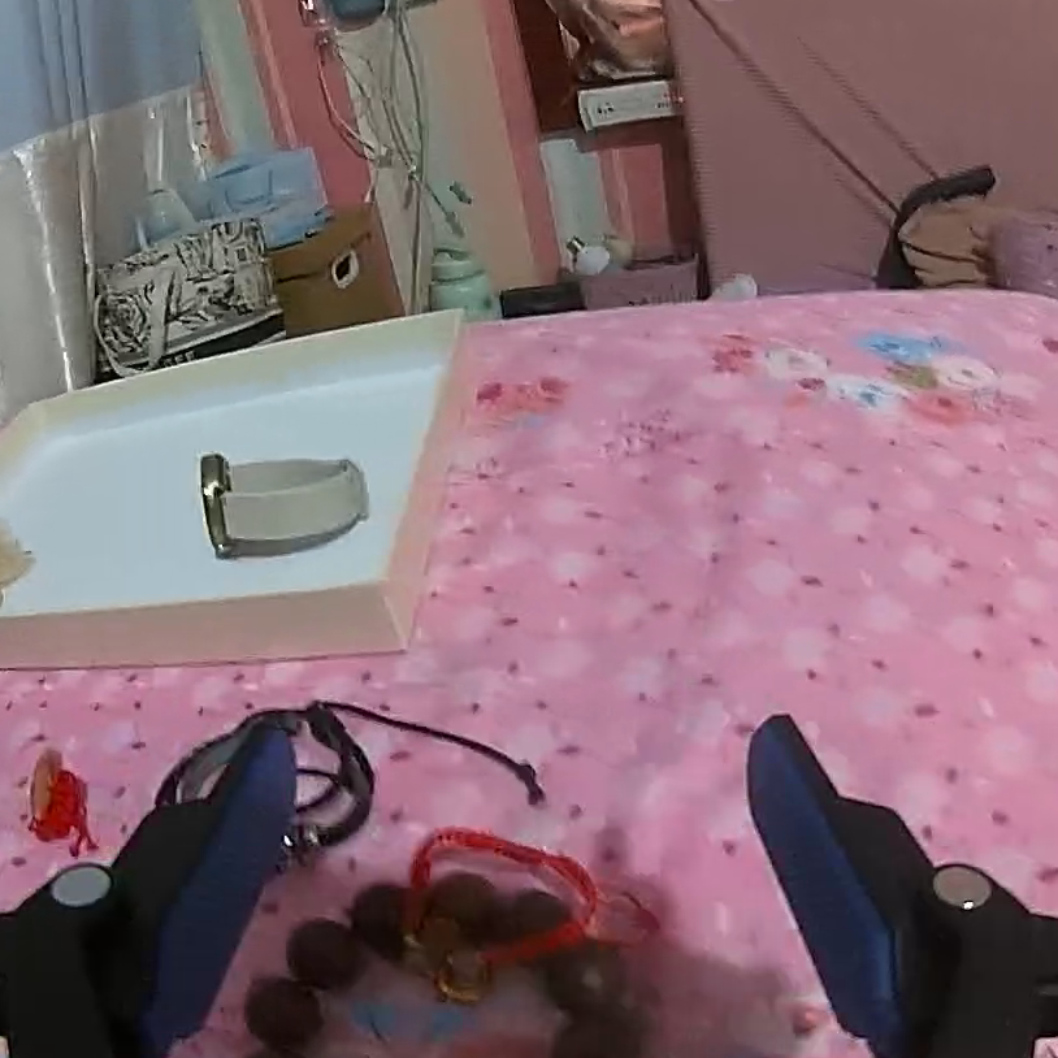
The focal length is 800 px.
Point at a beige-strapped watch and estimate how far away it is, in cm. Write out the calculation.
Location: (265, 508)
Edge pixels: (202, 506), (368, 506)
Apparent size = 368 - 202 = 166 px
Actual size: about 7.3 cm
Distance from the camera = focal length * actual size / apparent size = 800 * 7.3 / 166 = 35.2 cm
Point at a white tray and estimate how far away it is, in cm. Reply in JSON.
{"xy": [92, 478], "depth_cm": 45.1}
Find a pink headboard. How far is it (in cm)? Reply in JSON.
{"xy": [836, 79], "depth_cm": 99.3}
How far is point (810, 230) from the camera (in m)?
1.098
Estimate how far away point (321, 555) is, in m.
0.336
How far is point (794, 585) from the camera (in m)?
0.258
